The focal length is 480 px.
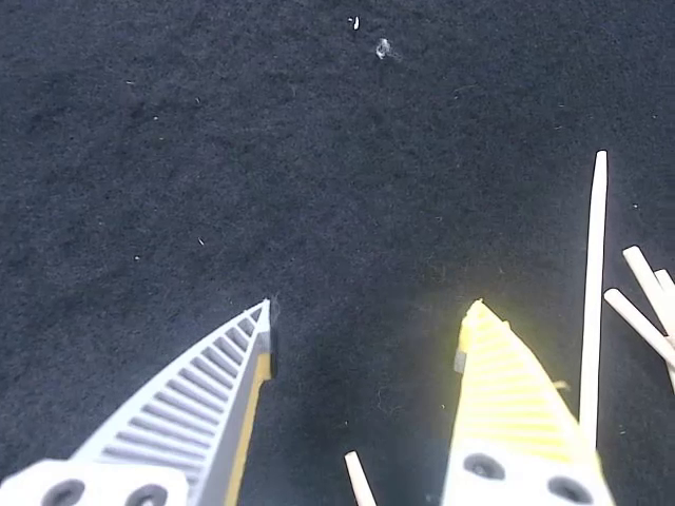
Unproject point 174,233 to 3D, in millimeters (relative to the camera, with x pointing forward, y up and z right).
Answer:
(171, 5, -54)

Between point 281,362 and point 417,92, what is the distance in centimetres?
13.1

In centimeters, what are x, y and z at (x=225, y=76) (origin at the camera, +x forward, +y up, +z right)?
(19.7, 7.0, -4.1)

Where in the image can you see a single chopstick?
[593,306]

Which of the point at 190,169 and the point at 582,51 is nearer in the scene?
the point at 190,169

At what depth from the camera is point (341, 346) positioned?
169 millimetres

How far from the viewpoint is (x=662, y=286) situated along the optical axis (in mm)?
195

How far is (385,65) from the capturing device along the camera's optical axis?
21.4 cm

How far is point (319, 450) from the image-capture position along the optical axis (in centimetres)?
15.6

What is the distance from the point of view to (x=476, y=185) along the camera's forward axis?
202 millimetres

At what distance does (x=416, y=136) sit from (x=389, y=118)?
1.4cm

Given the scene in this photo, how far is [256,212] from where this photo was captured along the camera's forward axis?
0.180 meters

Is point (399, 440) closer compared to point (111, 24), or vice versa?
point (399, 440)

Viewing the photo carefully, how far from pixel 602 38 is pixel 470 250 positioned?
0.491 feet

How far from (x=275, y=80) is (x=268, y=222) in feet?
0.210

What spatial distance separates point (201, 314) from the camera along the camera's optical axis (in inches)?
6.44

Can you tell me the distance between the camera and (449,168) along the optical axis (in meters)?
0.202

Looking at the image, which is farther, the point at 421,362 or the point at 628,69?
the point at 628,69
